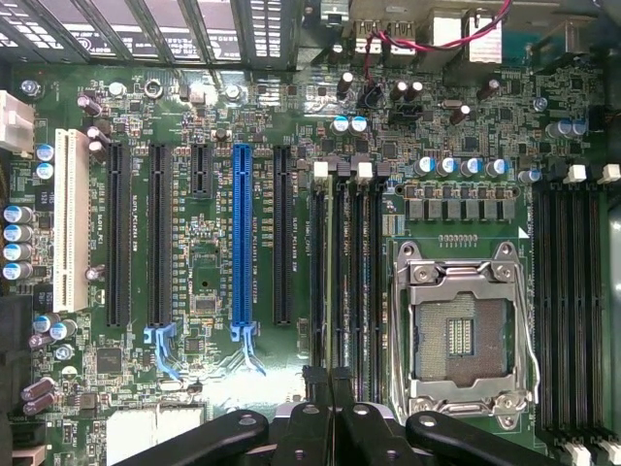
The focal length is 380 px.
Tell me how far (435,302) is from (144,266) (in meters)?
0.155

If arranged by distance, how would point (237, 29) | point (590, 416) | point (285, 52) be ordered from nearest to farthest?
1. point (237, 29)
2. point (285, 52)
3. point (590, 416)

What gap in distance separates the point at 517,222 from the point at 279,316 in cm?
14.3

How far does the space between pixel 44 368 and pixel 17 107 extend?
128mm

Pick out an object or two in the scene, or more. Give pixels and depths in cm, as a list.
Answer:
- ram (329, 281): 19.7 cm
- CPU socket (464, 336): 20.8 cm

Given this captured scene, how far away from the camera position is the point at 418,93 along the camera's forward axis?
20.1cm

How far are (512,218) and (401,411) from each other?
0.123 metres

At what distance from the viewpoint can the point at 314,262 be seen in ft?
0.667

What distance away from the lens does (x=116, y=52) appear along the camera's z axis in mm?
187

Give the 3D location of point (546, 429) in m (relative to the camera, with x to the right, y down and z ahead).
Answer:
(0.132, 0.107, 0.210)

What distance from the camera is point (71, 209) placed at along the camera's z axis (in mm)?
182

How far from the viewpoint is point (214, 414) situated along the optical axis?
0.197 metres

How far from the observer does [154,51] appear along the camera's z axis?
189 mm

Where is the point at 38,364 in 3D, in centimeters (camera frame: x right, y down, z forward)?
(-13.7, 6.4, 19.0)

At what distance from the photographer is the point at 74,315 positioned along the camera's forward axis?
19.2cm

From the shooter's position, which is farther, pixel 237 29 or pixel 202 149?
pixel 202 149

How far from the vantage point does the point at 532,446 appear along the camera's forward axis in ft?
0.696

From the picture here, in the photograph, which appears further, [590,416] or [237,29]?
[590,416]
